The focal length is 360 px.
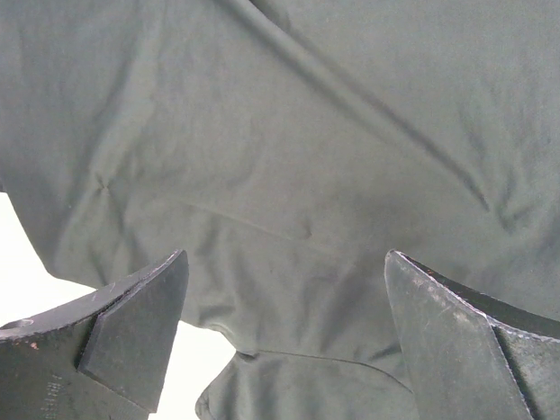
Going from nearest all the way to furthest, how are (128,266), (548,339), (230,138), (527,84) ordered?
(548,339) → (527,84) → (230,138) → (128,266)

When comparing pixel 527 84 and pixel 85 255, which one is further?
pixel 85 255

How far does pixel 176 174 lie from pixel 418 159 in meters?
0.174

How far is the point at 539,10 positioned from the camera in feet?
0.610

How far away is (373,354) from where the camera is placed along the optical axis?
236 mm

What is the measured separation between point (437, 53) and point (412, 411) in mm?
228

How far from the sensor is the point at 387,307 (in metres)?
0.229

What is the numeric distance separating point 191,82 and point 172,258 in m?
0.172

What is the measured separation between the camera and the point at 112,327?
86mm

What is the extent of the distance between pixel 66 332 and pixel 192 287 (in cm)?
21.5

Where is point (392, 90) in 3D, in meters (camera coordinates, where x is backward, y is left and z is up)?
(-0.215, -0.069, 0.073)

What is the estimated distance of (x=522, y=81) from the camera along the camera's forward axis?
0.628 feet

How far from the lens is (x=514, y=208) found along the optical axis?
19.9 centimetres

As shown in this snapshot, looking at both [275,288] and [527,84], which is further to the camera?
[275,288]

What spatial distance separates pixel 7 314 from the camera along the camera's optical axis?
1.175ft

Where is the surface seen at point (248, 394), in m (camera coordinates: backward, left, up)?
(-0.273, 0.024, -0.144)

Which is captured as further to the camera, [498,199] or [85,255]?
[85,255]

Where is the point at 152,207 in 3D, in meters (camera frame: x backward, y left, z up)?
(-0.285, 0.101, 0.002)

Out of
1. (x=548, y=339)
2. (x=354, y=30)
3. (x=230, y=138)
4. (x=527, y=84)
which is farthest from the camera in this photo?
(x=230, y=138)

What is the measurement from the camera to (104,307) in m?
0.087

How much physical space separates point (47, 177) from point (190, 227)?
15.3cm

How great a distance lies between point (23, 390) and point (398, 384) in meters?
0.229

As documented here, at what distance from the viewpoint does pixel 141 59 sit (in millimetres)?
274
